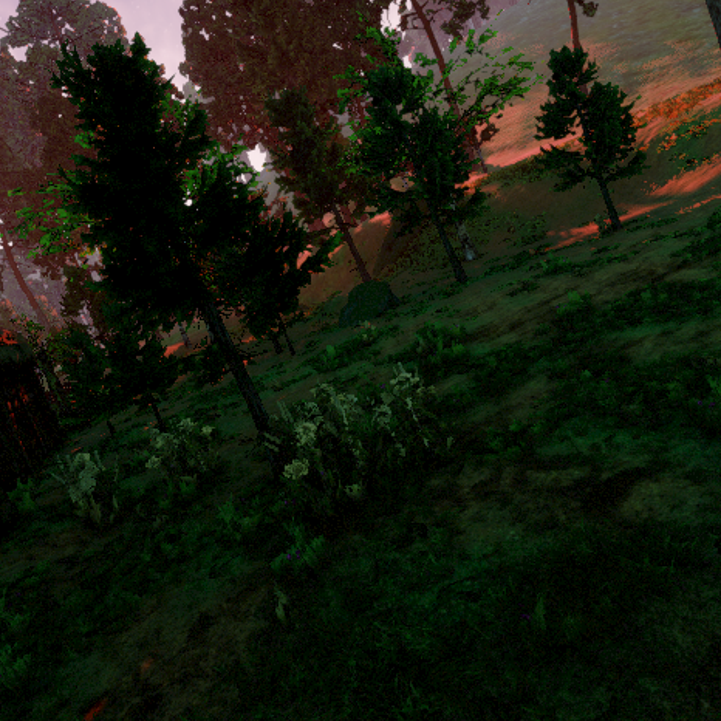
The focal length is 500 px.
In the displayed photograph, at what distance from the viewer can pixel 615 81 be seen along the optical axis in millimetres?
48384

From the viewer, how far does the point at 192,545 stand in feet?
19.7

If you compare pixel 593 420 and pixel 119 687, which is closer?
pixel 119 687

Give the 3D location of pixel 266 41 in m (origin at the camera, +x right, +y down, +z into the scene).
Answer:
(-9.51, -32.43, 46.92)

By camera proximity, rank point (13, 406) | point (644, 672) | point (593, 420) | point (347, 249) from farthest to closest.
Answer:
point (347, 249) → point (13, 406) → point (593, 420) → point (644, 672)

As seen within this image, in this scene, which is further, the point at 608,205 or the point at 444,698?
the point at 608,205

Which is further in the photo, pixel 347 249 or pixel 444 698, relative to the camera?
pixel 347 249

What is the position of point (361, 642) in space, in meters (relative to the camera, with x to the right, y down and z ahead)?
(-0.02, 1.81, 3.38)

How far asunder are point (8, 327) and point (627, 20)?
86859mm

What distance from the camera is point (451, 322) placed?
13.1 m

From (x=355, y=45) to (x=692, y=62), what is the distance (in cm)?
2919

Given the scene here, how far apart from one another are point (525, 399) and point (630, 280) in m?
5.20

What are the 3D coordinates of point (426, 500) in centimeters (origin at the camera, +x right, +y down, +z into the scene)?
(59, 129, 485)

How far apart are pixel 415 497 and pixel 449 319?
9064 mm

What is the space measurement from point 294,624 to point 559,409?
3.50 m

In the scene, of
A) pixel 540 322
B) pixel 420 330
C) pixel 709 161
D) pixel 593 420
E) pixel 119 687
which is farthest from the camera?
pixel 709 161

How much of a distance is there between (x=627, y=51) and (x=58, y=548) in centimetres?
6554

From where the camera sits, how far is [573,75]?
16375 millimetres

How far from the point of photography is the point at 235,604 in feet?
14.3

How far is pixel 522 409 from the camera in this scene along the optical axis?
6.02 metres

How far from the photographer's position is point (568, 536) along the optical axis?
3.71 metres

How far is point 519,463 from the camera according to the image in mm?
4855

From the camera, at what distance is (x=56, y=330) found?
45353mm
